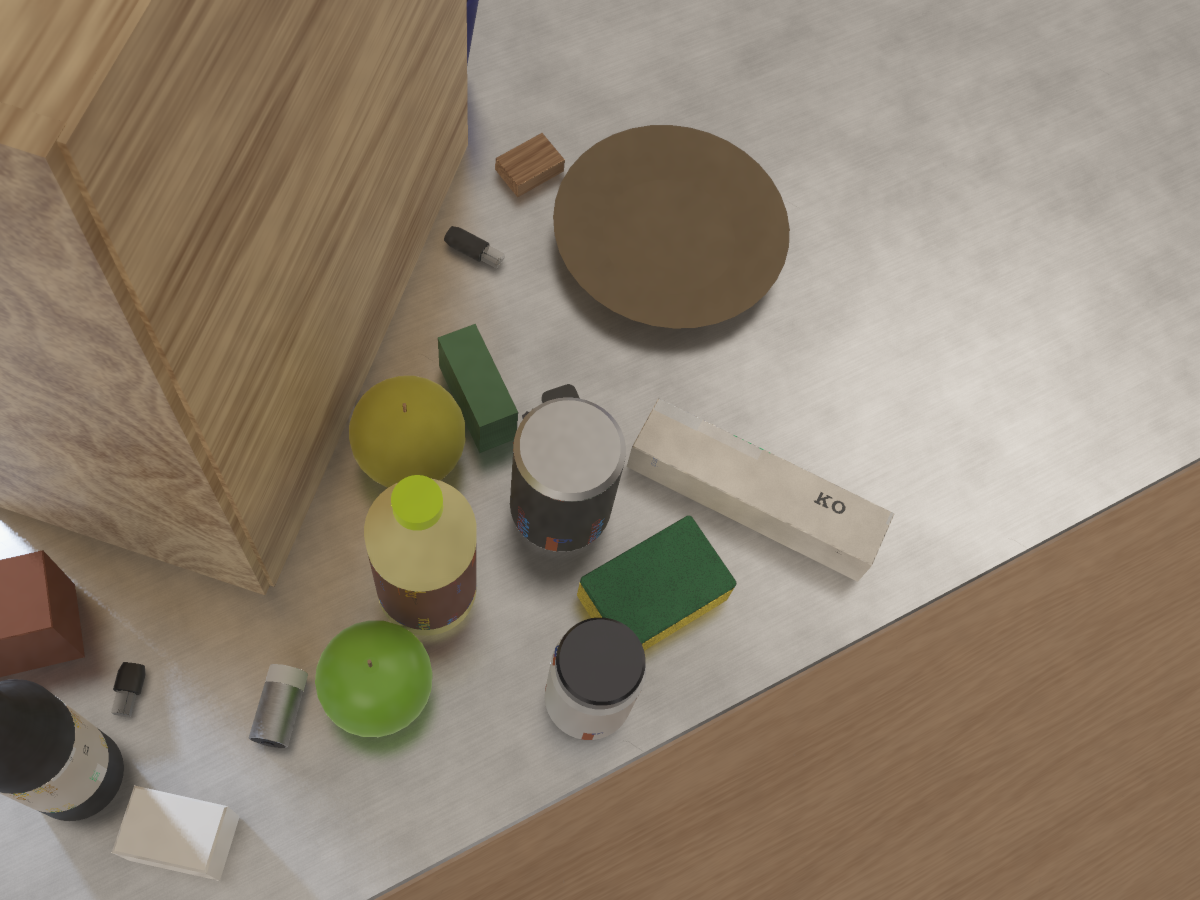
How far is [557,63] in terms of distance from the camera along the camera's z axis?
1121mm

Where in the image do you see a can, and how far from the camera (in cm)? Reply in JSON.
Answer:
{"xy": [565, 473], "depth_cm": 85.5}

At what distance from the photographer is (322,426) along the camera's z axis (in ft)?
2.989

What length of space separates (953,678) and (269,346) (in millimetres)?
1102

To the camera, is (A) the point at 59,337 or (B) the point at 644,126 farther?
(B) the point at 644,126

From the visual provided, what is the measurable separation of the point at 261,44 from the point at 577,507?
1.230ft

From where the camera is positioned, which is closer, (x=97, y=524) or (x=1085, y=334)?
(x=97, y=524)

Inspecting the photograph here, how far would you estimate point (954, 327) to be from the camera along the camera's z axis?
1052 mm

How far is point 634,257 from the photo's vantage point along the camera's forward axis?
1047 millimetres

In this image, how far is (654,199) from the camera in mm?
1070

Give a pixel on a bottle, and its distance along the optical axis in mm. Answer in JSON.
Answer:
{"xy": [423, 554], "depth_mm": 794}

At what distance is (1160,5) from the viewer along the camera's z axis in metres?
1.205

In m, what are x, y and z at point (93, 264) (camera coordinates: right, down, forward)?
(-0.197, -0.072, 0.515)

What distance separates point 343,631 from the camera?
2.823ft

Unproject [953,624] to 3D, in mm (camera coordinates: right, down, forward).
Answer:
(434, 214, 1623)

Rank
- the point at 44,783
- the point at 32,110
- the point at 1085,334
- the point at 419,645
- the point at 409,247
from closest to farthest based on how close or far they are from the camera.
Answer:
1. the point at 32,110
2. the point at 44,783
3. the point at 419,645
4. the point at 409,247
5. the point at 1085,334

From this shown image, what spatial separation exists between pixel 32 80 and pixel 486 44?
0.701 m

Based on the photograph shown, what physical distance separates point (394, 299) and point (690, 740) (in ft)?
2.460

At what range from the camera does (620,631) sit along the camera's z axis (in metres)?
0.822
